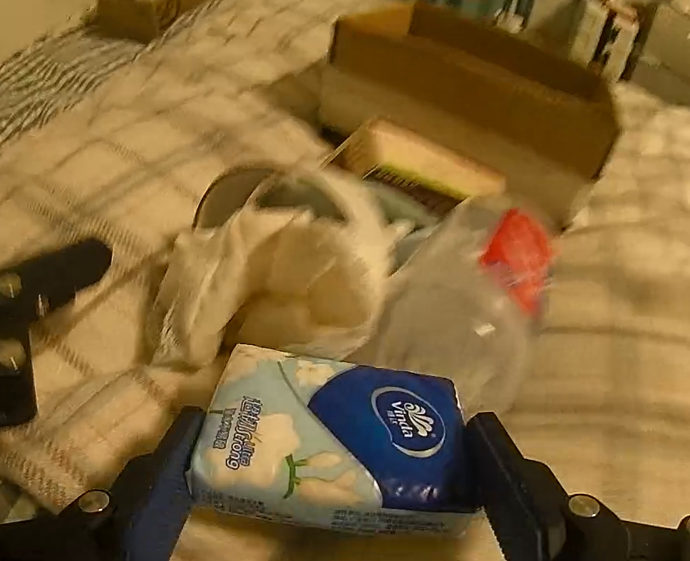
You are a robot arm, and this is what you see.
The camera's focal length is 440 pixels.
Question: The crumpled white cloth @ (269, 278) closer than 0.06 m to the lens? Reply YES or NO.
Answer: NO

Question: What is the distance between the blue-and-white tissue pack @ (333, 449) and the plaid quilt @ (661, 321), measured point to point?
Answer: around 0.168 m

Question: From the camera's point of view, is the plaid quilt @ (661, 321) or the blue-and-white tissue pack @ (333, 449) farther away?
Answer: the plaid quilt

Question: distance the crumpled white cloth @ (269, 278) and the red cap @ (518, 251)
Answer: around 0.089 m

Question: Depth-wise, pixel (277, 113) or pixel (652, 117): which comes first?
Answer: pixel (277, 113)

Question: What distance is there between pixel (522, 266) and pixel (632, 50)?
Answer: around 2.154 m

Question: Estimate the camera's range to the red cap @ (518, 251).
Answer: around 0.152 m

